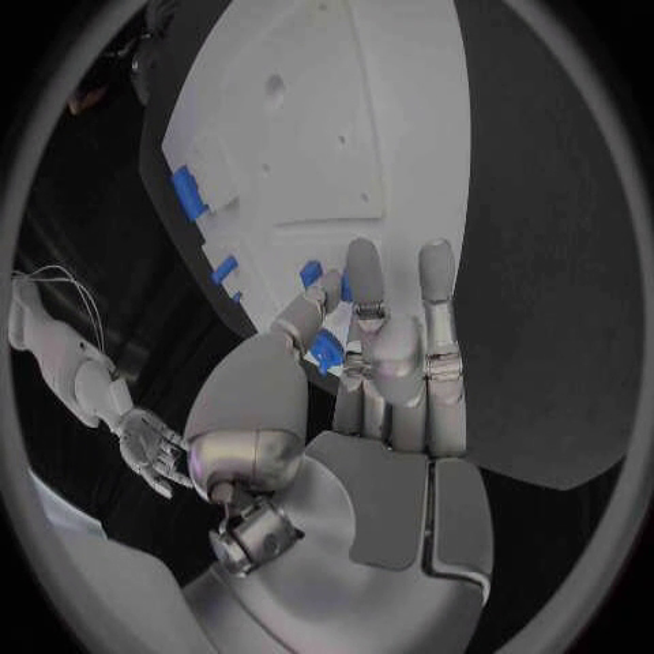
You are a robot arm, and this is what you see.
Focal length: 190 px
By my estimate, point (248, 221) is 177 millimetres from the camera.
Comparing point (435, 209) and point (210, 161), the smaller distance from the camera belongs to point (435, 209).
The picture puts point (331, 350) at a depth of 223 millimetres.
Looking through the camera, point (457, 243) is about 89 millimetres away.
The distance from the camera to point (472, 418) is 177 millimetres.
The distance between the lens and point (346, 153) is 85 millimetres.
